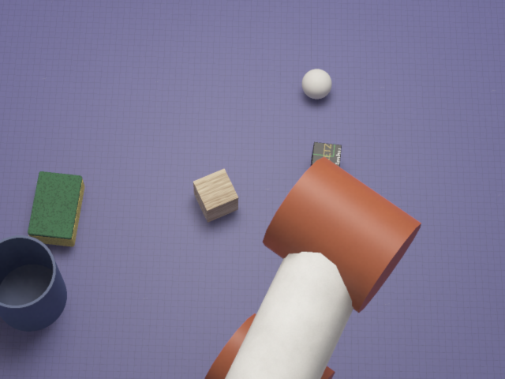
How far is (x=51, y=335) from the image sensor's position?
143.9 centimetres

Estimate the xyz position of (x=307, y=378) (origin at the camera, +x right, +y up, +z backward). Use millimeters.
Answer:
(47, -164, -1010)

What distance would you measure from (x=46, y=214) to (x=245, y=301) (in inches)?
10.68

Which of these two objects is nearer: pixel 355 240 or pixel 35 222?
pixel 355 240

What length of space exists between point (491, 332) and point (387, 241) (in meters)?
0.50

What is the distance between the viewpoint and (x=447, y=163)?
5.039 ft

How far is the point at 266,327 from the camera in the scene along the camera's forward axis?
1016 mm

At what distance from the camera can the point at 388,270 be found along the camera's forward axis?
1050 mm

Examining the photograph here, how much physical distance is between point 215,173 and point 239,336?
300 millimetres

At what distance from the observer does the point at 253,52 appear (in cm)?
159.0

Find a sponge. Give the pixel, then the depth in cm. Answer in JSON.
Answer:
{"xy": [56, 208], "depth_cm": 146.4}

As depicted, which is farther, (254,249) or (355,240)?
(254,249)

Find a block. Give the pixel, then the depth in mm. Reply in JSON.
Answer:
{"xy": [215, 195], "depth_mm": 1466}

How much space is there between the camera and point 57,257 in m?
1.48

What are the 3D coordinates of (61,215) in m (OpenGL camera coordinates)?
(-0.239, -0.032, -1.461)

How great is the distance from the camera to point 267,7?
161.7 centimetres

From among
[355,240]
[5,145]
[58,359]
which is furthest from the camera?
[5,145]

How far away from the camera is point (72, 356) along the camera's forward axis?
4.691 ft

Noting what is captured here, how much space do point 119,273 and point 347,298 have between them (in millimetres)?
510
